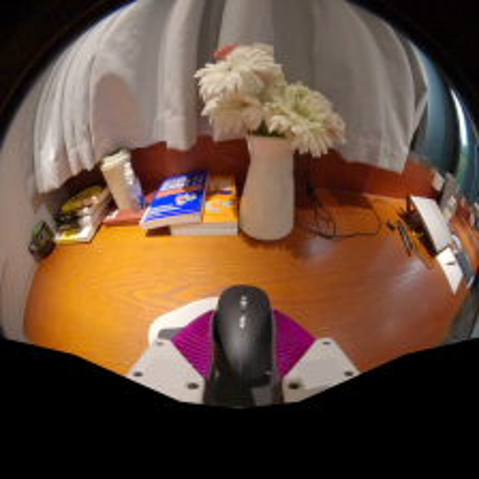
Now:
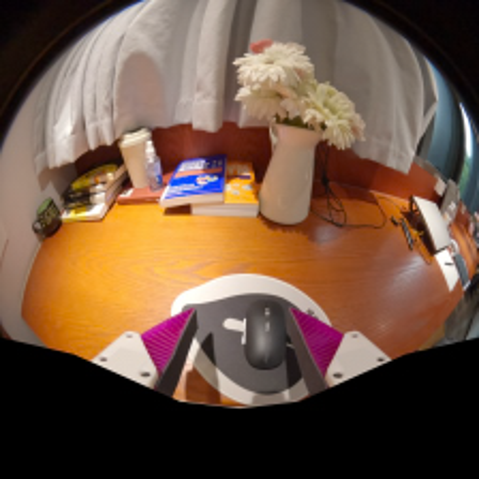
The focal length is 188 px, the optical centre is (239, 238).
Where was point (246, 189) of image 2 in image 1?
[227, 205]
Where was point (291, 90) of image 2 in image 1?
[253, 97]
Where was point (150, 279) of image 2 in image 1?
[131, 302]
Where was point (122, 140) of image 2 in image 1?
[103, 163]
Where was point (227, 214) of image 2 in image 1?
[207, 234]
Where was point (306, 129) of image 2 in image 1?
[278, 137]
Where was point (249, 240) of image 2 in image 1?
[228, 260]
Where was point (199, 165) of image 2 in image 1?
[180, 183]
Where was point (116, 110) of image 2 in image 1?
[93, 134]
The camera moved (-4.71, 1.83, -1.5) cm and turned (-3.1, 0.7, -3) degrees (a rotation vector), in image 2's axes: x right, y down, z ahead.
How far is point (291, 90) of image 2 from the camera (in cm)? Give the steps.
Same point in image 1: (253, 97)
Lens distortion: too large to triangulate
Depth by eye ≈ 18.8 cm
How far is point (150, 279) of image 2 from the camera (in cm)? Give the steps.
Same point in image 1: (131, 302)
Lens distortion: too large to triangulate
Depth by eye ≈ 30.3 cm
